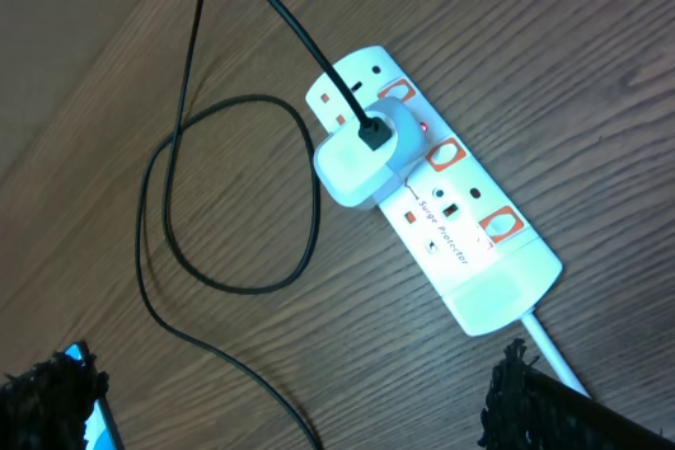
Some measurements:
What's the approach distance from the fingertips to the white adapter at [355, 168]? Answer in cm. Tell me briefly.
Close to 17.0 centimetres.

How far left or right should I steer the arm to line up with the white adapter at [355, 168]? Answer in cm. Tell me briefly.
Should be 3.6 centimetres right.

